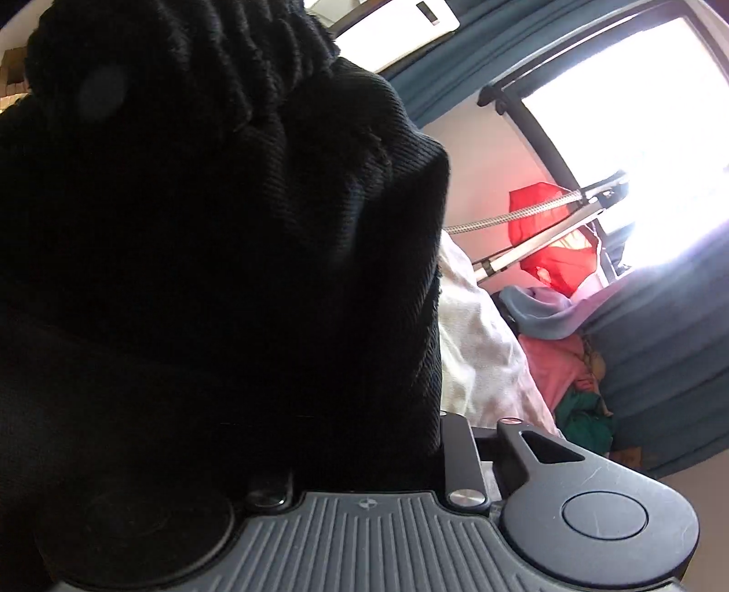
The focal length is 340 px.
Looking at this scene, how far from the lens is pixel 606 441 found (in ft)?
3.268

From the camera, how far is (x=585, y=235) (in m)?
1.028

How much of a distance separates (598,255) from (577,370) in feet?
1.559

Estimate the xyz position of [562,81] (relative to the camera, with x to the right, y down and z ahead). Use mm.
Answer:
(948, -1065, 1221)

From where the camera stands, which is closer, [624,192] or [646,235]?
[624,192]

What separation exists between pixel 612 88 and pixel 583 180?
541 mm

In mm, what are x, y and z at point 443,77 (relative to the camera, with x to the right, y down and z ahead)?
(343, -981, 1276)

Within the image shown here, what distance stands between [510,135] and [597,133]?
47.6 cm

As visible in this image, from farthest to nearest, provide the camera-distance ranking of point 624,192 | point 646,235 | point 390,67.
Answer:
1. point 646,235
2. point 390,67
3. point 624,192

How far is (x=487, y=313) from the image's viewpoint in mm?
424

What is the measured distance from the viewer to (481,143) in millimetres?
1399

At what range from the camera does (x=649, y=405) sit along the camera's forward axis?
1247 millimetres

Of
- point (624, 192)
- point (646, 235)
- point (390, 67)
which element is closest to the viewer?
point (624, 192)

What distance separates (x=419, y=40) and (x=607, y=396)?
70.41 inches

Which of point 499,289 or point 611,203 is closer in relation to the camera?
point 611,203

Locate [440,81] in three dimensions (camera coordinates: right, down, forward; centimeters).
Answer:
(33.1, -96.2, 128.3)

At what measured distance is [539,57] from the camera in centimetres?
118.1

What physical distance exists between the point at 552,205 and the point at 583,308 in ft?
1.635

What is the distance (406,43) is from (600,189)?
0.759 meters

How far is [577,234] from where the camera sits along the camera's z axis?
40.97 inches

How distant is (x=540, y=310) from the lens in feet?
3.865

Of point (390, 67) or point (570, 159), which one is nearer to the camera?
point (390, 67)

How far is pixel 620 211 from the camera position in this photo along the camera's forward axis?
4.284 ft
